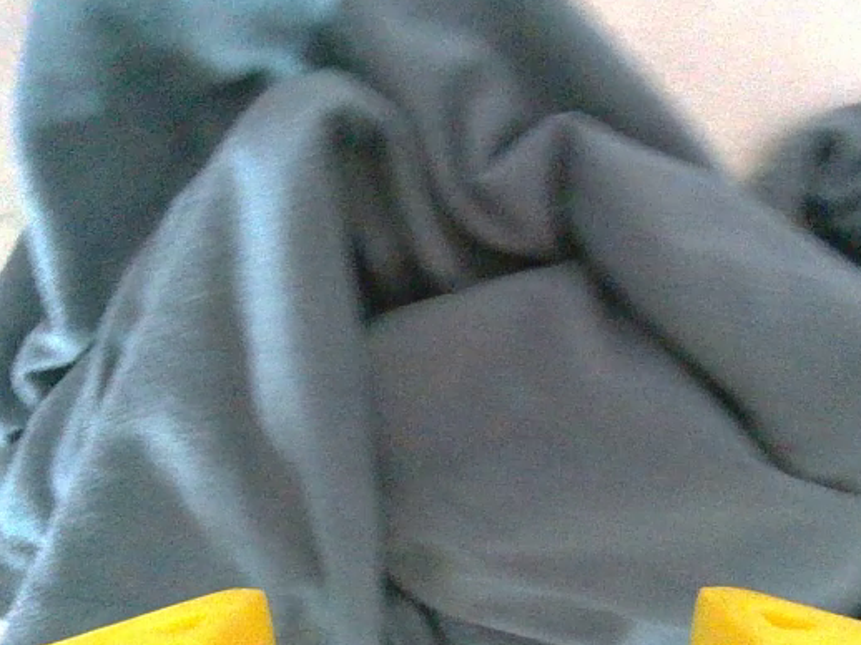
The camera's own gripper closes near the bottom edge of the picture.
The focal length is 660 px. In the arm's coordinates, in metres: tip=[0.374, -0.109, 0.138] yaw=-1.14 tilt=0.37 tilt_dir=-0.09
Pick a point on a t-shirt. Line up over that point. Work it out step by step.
T-shirt: at (570, 408)
Spot straight below the gripper: (427, 486)
Offset right in the image ≈ 0.032 m
Offset up in the image ≈ 0.019 m
Image right, in the arm's axes = (cos(yaw), sin(yaw)) = (cos(-1.14), sin(-1.14)) = (0.418, -0.909)
Image up, in the arm's axes = (-sin(yaw), cos(yaw)) = (0.909, 0.418)
Move = offset right * image right + offset up * image up = 0.032 * (0.418, -0.909) + 0.019 * (0.909, 0.418) = (0.031, -0.021) m
Target = tip + move = (0.374, -0.109) + (0.031, -0.021) = (0.405, -0.130) m
Distance to move = sqrt(0.031^2 + (-0.021)^2) = 0.037 m
Already lined up (within 0.02 m)? 0.037 >= 0.02, so no
